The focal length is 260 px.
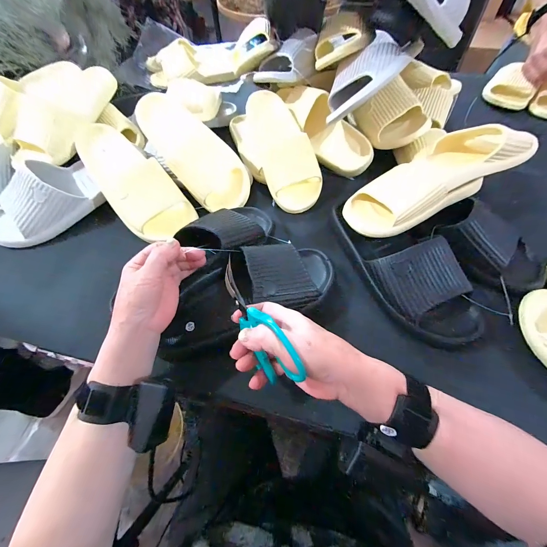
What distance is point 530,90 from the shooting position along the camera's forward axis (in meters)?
0.653

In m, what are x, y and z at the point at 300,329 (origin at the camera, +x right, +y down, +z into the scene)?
(0.026, 0.054, 0.249)

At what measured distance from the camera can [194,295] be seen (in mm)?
365

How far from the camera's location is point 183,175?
442 millimetres

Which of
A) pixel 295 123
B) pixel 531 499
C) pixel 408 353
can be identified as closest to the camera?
pixel 531 499

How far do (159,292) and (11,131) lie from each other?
1.662ft

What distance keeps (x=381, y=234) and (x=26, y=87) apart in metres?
0.727

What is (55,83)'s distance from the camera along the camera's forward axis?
0.514 m

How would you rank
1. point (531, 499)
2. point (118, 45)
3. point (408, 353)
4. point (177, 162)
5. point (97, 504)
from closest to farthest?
1. point (531, 499)
2. point (97, 504)
3. point (408, 353)
4. point (177, 162)
5. point (118, 45)

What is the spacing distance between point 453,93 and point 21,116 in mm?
855

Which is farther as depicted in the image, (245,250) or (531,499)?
(245,250)

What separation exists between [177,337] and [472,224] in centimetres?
45.5

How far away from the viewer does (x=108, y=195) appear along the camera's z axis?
45.2cm

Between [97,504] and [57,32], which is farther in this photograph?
[57,32]

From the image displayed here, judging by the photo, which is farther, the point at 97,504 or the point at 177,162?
the point at 177,162

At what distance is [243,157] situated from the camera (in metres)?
0.546

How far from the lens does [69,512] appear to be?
234mm

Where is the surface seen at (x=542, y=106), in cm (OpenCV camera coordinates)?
(66.6, -41.3, 64.7)

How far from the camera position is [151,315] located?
287 mm

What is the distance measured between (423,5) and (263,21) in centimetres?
30.6

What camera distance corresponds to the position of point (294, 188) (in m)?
0.480

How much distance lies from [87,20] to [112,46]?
0.340 ft

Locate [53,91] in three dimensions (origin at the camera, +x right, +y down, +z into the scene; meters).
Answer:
(-0.424, -0.351, 0.503)
